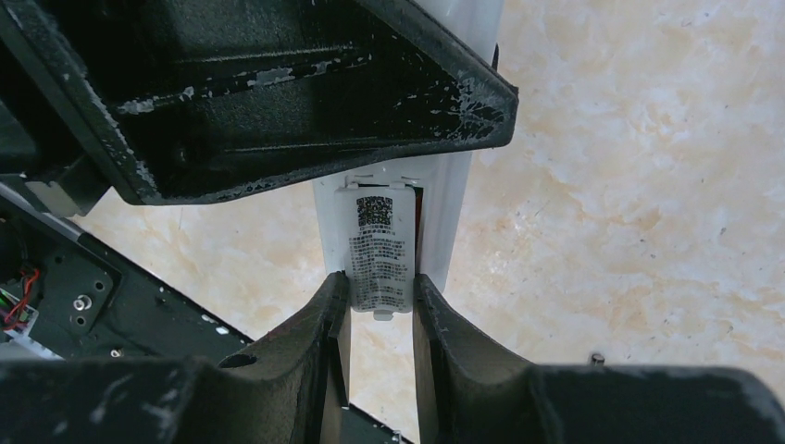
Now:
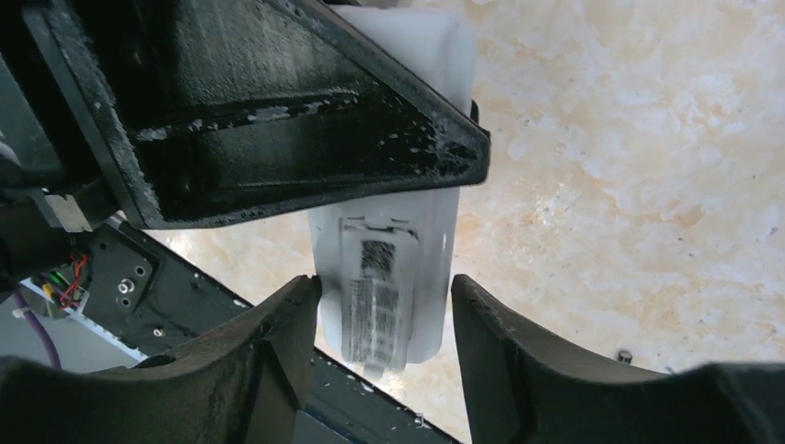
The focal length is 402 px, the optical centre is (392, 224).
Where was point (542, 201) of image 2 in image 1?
[513, 205]
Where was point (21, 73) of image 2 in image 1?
moved
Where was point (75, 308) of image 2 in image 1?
[20, 330]
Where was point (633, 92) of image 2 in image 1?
[592, 102]
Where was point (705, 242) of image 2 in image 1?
[665, 243]
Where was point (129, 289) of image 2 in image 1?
[85, 306]
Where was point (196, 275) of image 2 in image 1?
[162, 289]
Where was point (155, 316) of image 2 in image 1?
[113, 336]
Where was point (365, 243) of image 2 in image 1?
[360, 201]
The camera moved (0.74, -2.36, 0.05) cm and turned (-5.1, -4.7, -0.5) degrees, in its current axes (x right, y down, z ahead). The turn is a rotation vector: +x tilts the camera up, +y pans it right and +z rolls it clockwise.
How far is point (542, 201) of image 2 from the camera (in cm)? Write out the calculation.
Match in image 1: (513, 205)
Lens distortion: small
Corrected for the turn = (513, 205) rotated by (5.1, 4.7, 0.5) degrees = (551, 169)
Parallax in y = 169 - 201 = -32 px
Pixels from centre = 169 - 224 = -55 px
Depth = (focal length * move down - pixels from centre * move ahead) / parallax = (402 * (-2.36) - (-55) * 0.05) / (-32) = (-948.72 - (-2.75)) / (-32) = -945.97 / (-32) = 29.6 cm
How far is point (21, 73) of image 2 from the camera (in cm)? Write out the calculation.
Match in image 1: it moved, so can't triangulate
Estimated depth ≈ 7.5 cm
